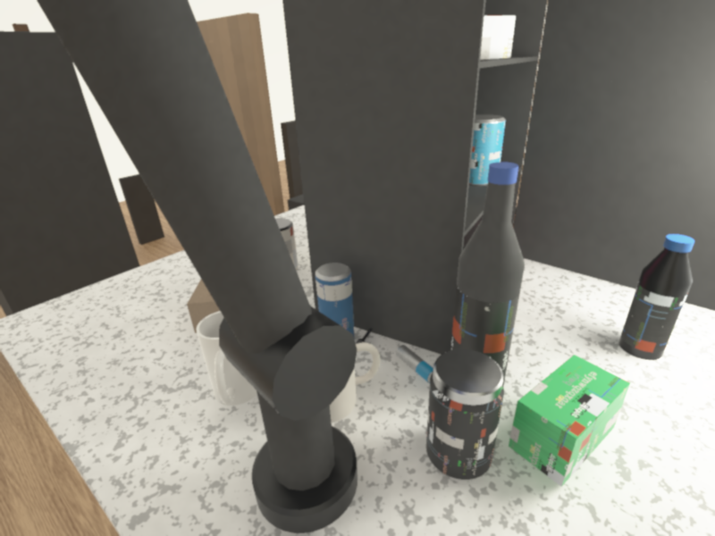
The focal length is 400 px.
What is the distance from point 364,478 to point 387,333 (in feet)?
0.83

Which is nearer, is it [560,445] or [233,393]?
[560,445]

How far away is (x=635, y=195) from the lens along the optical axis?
2.287ft

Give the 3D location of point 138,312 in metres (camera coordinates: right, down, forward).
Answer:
(-0.417, 0.084, 0.755)

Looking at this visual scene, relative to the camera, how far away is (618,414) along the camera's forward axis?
46.5 cm

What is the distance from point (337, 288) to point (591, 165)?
0.53m

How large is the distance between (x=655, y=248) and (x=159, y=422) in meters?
0.84

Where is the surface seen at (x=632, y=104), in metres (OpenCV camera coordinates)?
(0.453, -0.269, 0.654)

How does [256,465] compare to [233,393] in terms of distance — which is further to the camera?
[233,393]

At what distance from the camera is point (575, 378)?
45.6 cm

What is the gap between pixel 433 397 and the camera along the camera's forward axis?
0.41 metres

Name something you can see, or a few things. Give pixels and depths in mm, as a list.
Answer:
- bottle (658, 300): 543 mm
- box (567, 417): 407 mm
- jar (464, 413): 380 mm

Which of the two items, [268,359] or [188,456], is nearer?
[268,359]

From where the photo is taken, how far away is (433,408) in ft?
1.35

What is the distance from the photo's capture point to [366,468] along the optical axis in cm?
44.7

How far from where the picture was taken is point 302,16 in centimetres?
49.7

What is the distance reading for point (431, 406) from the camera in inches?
16.32

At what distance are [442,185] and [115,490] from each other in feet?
1.68
